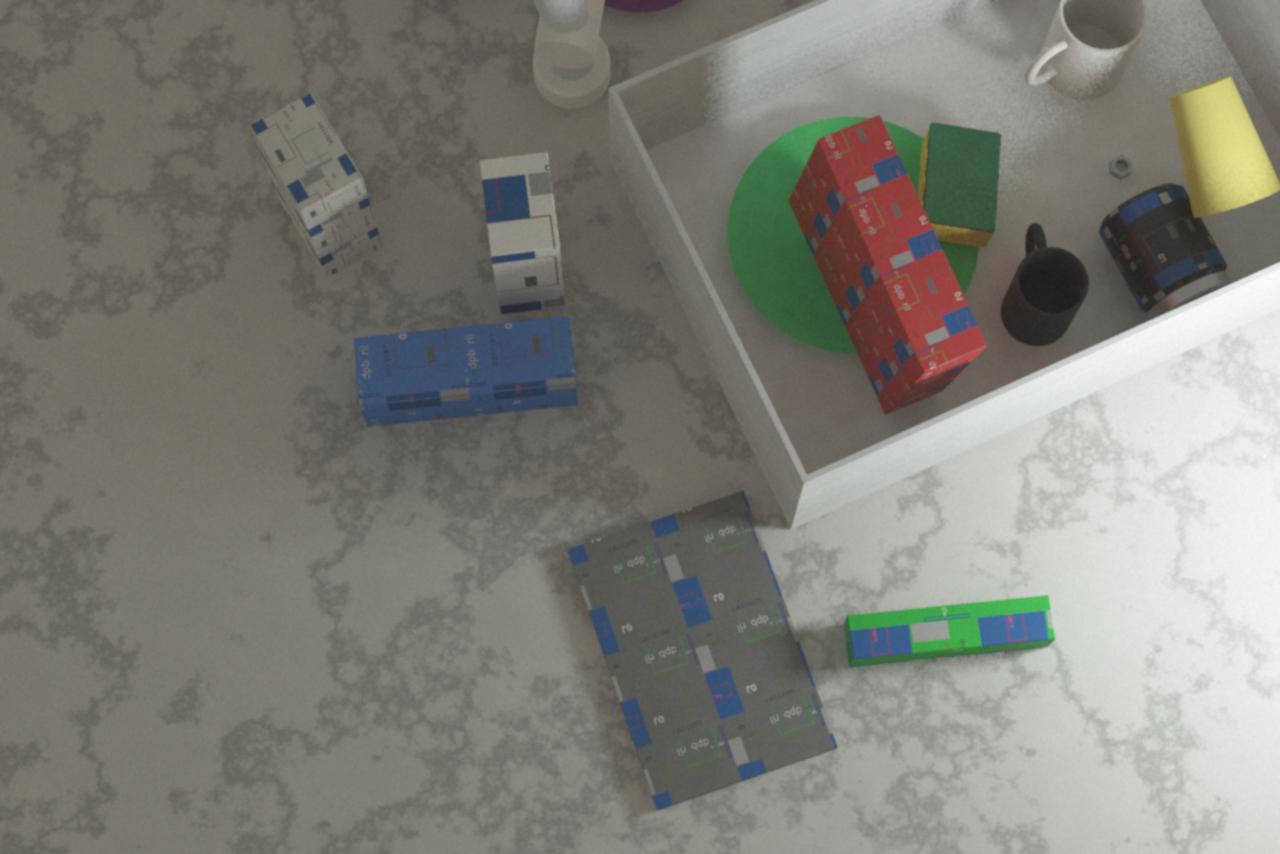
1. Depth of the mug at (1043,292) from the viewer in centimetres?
Around 221 centimeters
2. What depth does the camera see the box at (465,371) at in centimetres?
Around 212 centimeters
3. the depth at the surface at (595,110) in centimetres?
Around 227 centimeters
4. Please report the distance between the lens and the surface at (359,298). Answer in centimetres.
Around 222 centimeters
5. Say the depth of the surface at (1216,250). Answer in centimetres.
Around 215 centimeters
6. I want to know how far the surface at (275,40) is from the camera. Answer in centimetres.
Around 229 centimeters
